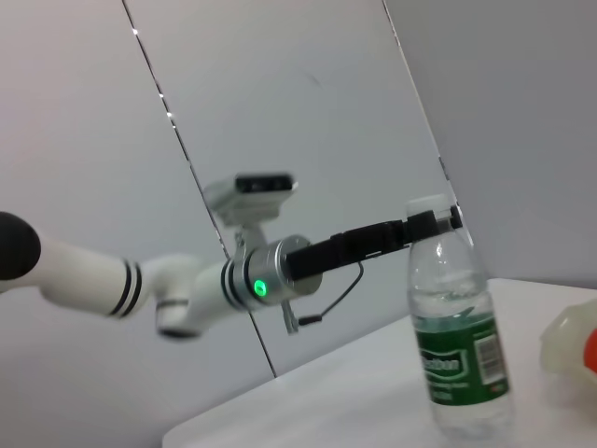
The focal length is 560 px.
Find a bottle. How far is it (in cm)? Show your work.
Position in the image: (451, 303)
Opposite edges: (416, 332), (494, 315)
Size in the image = √((494 - 416)² + (332 - 315)²) = 80 px
Actual size ≈ 6.2 cm
Depth = focal length × actual size / size in the image = 560 × 6.2 / 80 = 43.4 cm
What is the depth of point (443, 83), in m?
0.870
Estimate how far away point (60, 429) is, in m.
0.821
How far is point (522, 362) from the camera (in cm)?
61.8
